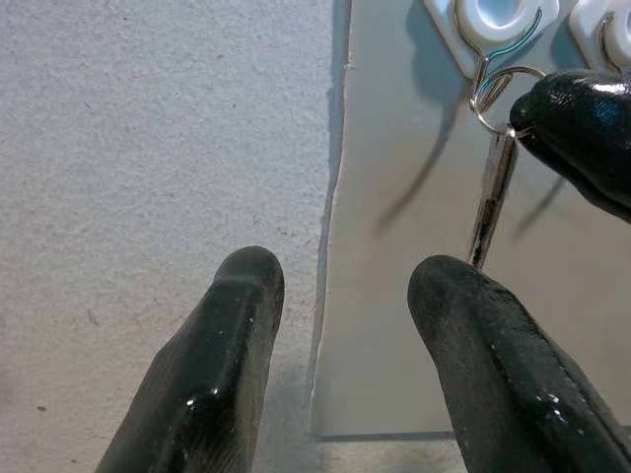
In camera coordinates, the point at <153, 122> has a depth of 14.6 cm.
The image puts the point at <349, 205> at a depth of 16.1 cm.
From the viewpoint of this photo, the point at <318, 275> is 17.0 cm away.
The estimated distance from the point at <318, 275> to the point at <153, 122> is 8.7 cm.
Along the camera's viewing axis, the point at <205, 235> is 16.1 cm out.
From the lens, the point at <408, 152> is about 15.7 cm away.
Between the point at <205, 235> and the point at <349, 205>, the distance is 5.9 cm.
